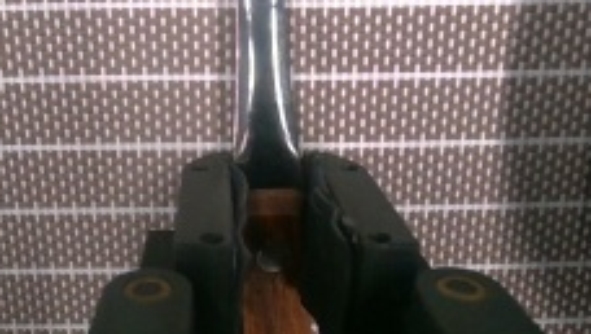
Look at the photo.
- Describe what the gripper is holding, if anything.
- The gripper is holding a utensil or tool by its brown handle.
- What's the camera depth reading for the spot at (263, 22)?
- roughly 99 millimeters
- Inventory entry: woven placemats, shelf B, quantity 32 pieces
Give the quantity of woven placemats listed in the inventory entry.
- The inventory entry lists 32 pieces.
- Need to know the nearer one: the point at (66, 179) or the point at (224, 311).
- the point at (224, 311)
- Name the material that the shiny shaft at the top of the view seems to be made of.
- Shiny metal
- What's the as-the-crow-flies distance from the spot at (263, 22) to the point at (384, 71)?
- roughly 24 millimeters
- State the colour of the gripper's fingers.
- The gripper's fingers are black.
